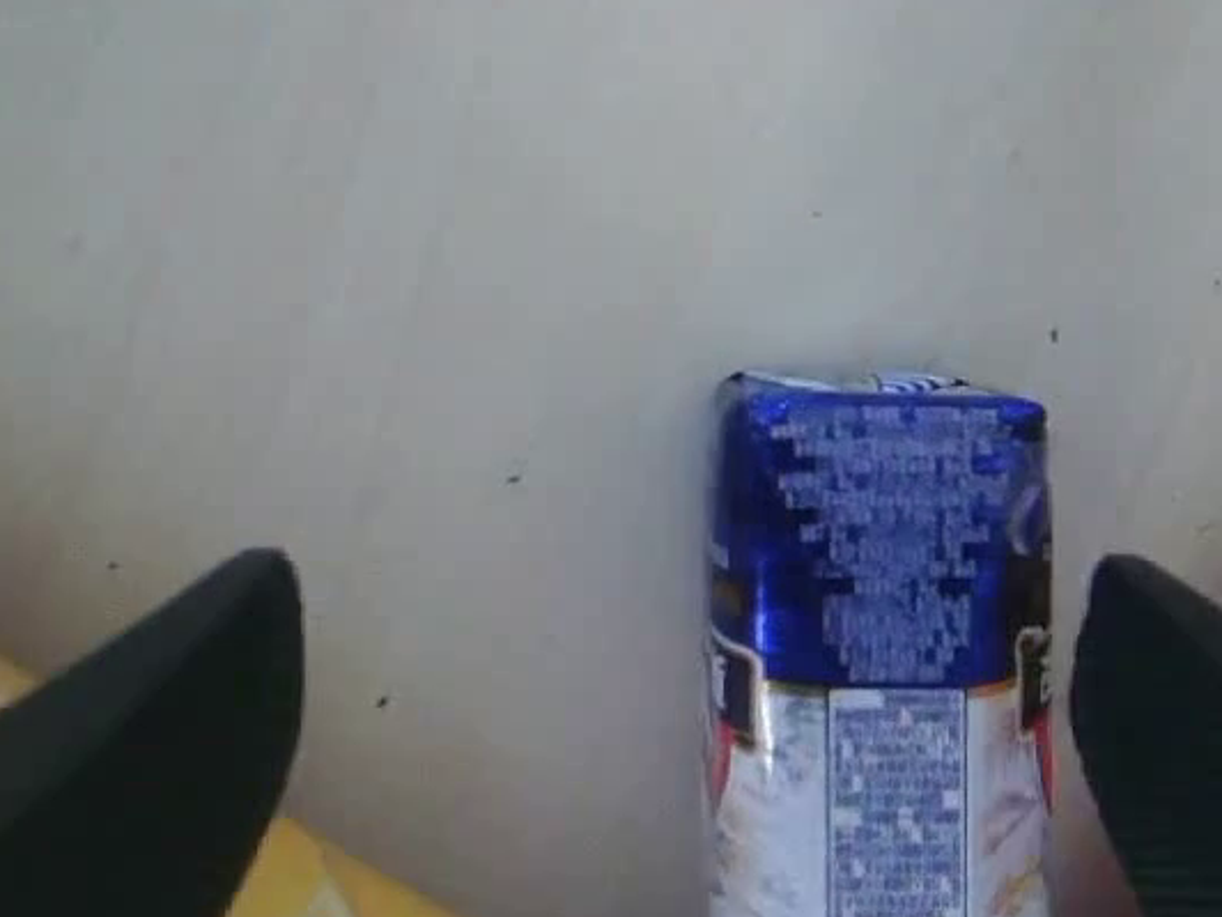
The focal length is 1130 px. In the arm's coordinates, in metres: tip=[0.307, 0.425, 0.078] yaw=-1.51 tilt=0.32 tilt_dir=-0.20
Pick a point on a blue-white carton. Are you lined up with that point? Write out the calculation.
Blue-white carton: pixel (885, 628)
Going straight down, the gripper lands at: (662, 499)
Offset right in the image ≈ 0.025 m
Offset up in the image ≈ -0.006 m
Image right, in the arm's axes = (cos(yaw), sin(yaw)) = (cos(-1.51), sin(-1.51)) = (0.061, -0.998)
Image up, in the arm's axes = (-sin(yaw), cos(yaw)) = (0.998, 0.061)
Move = offset right · image right + offset up · image up = 0.025 · (0.061, -0.998) + (-0.006) · (0.998, 0.061) = (-0.004, -0.025) m
Target = tip + move = (0.307, 0.425) + (-0.004, -0.025) = (0.303, 0.400) m
Distance to move = √((-0.004)² + (-0.025)²) = 0.025 m
Lined up (within 0.02 m)? 0.025 ≥ 0.02, so no
